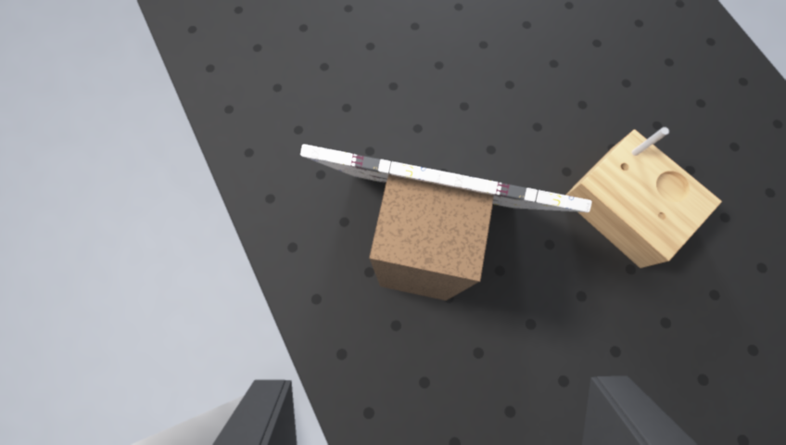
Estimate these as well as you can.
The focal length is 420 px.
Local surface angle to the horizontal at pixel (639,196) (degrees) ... 0
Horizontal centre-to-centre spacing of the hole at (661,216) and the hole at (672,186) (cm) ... 3.0
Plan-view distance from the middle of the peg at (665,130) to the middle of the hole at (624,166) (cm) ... 1.7
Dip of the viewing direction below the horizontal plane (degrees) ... 76
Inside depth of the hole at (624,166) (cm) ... 0.8
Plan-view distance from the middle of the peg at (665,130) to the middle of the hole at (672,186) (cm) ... 4.2
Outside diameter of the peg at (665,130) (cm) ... 0.6
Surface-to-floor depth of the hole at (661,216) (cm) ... 0.4
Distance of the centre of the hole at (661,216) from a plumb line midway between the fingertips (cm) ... 24.3
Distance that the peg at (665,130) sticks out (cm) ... 4.3
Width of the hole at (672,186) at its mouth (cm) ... 2.9
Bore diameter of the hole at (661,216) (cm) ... 0.7
